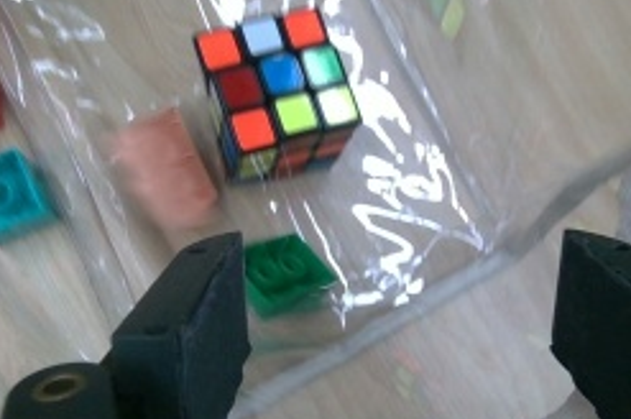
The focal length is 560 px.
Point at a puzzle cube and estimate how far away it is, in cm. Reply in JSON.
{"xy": [284, 108], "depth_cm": 22.7}
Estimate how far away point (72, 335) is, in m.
0.247
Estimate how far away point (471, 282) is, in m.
0.289
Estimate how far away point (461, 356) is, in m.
0.285
